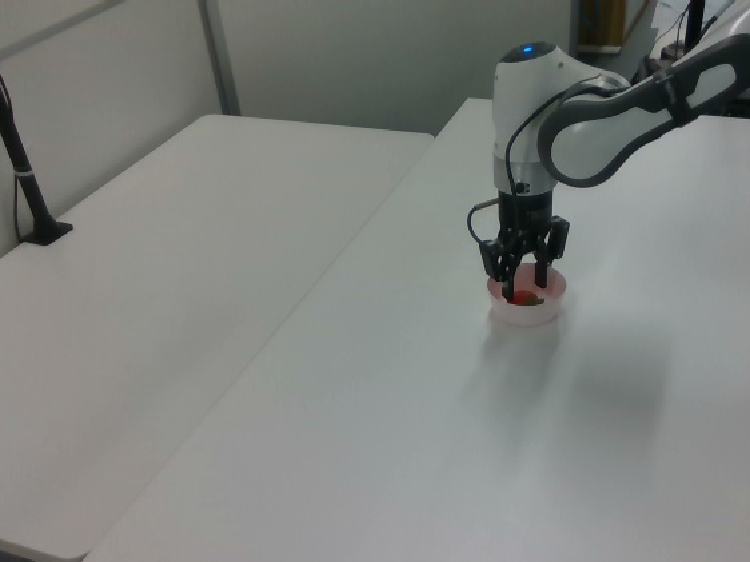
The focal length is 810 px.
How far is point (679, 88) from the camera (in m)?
0.867
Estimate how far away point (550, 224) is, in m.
1.149
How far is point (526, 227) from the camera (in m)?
1.100
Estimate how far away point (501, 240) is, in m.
1.126
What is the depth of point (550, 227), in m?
1.151
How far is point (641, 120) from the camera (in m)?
0.891
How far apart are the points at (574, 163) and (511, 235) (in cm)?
21.3
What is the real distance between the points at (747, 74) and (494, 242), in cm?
39.4
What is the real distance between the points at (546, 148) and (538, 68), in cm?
10.9
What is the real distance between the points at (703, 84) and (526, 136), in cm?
23.2
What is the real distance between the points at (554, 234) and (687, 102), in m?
0.331
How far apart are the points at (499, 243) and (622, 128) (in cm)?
27.6
